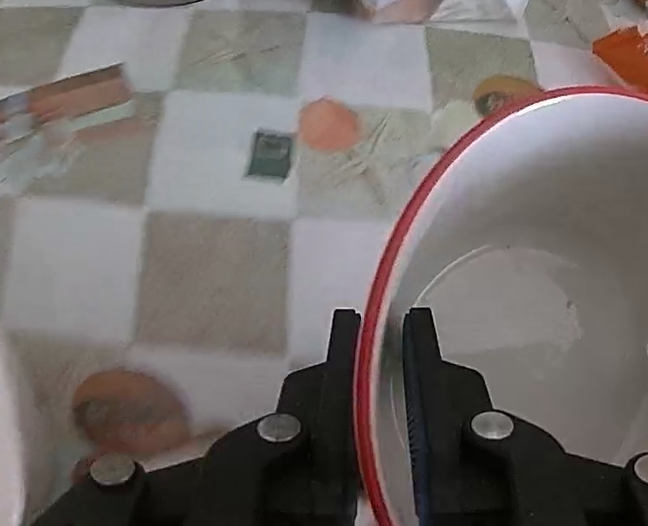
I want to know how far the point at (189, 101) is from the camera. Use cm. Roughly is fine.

25

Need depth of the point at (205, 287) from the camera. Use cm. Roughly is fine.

23

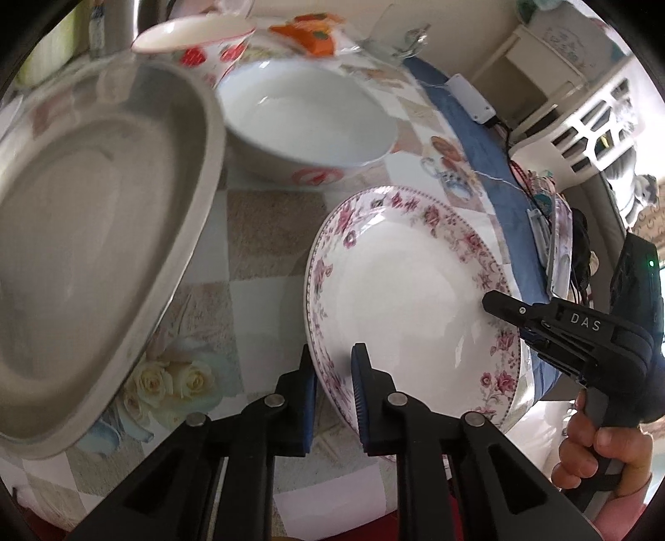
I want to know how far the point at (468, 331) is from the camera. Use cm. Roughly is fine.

18

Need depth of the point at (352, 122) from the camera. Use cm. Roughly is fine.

16

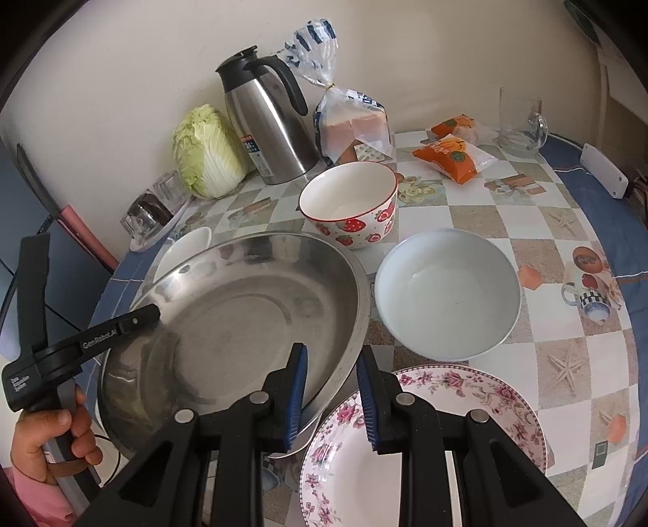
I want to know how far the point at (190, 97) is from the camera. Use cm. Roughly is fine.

42

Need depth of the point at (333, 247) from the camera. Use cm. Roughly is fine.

19

